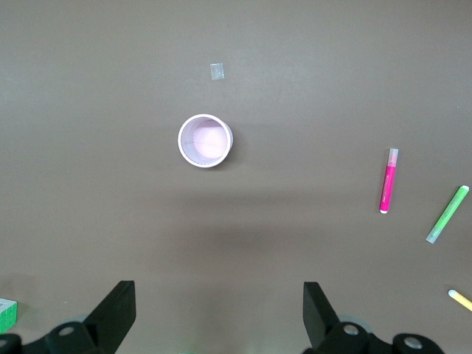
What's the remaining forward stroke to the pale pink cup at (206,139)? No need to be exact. The pale pink cup at (206,139) is 42 cm ahead.
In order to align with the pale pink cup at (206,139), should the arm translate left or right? Left, I think.
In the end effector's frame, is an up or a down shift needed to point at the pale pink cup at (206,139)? In the gripper's frame, pointing straight at the pale pink cup at (206,139) requires the gripper to move up.
